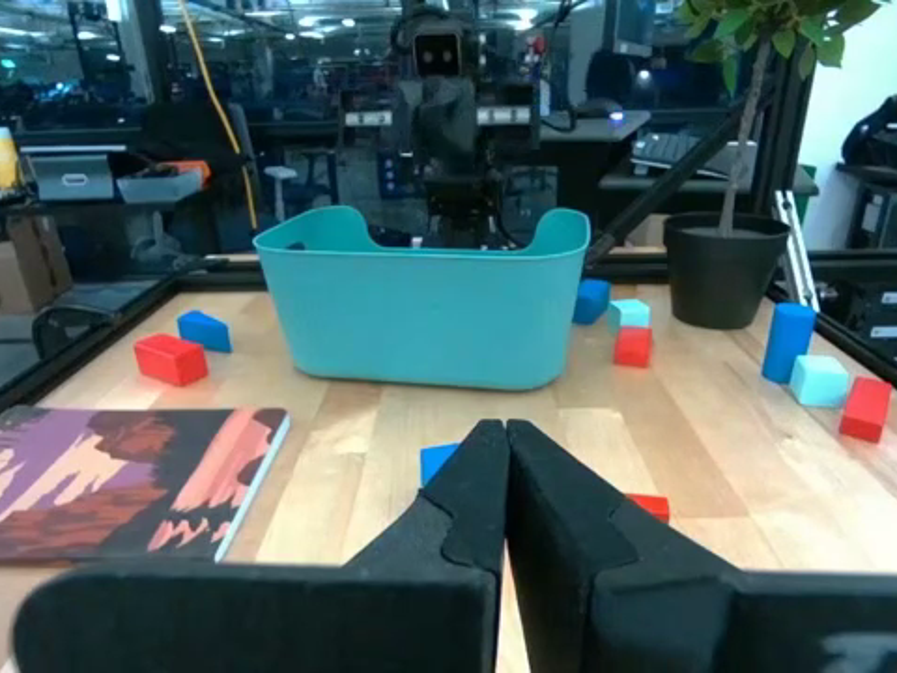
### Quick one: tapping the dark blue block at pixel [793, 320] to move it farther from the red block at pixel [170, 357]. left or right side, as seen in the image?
left

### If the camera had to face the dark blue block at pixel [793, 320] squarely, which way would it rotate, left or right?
right

